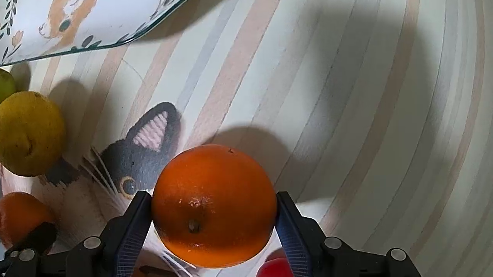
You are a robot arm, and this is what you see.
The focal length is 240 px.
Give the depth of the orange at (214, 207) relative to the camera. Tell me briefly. Maybe 8.9 cm.
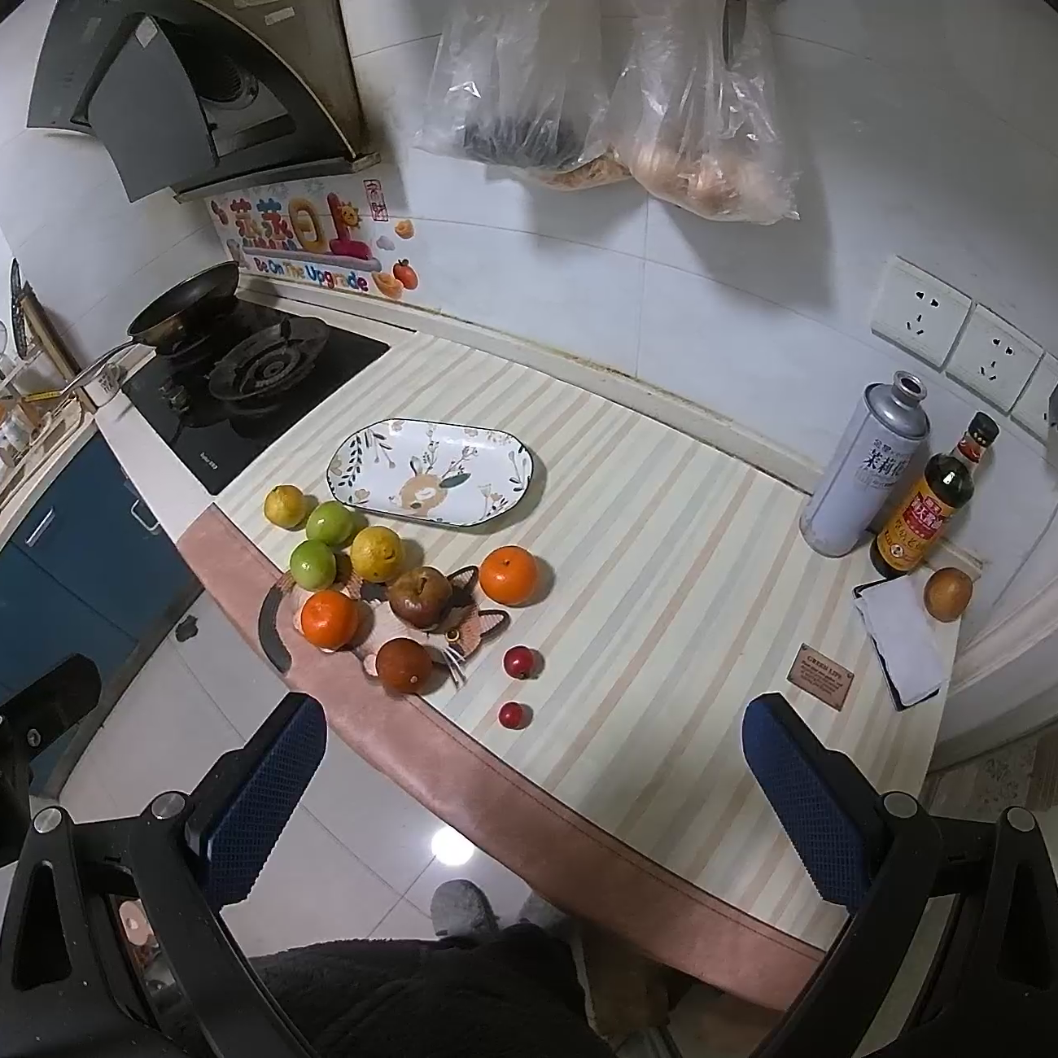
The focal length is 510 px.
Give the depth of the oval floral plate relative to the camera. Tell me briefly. Maybe 65.0 cm.
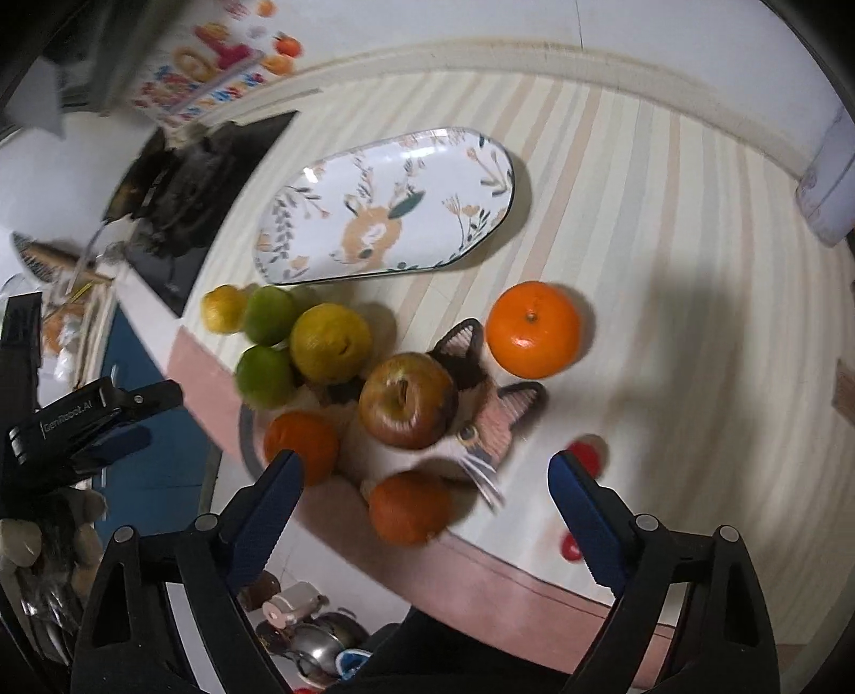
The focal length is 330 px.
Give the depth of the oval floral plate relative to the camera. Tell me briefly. Maybe 27.8 cm.
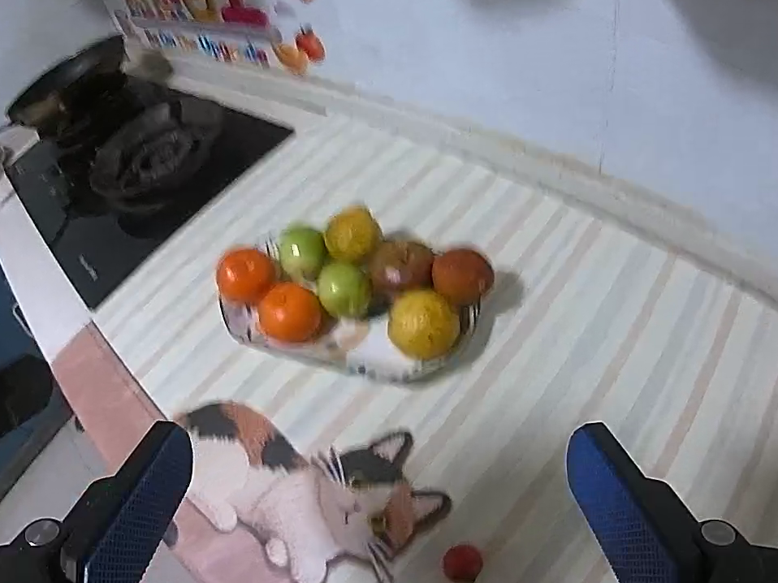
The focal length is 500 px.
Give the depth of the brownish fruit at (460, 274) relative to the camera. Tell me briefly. Maybe 43.3 cm.
